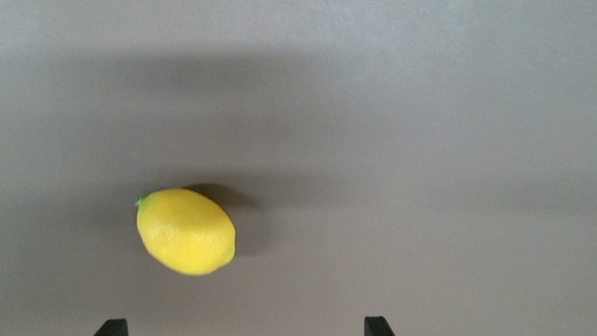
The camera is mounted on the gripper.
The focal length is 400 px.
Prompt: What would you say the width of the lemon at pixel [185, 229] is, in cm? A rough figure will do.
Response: That'd be about 8 centimeters.

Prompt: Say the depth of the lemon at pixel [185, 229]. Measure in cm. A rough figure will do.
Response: I'd estimate 31 centimeters.

